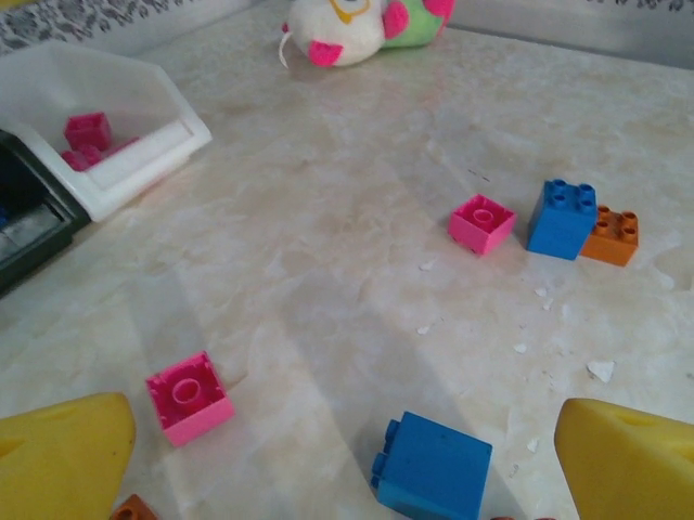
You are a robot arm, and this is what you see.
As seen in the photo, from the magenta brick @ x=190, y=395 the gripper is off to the right.
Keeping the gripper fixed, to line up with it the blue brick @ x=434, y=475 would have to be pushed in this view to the left.
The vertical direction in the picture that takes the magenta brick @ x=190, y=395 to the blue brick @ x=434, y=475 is down.
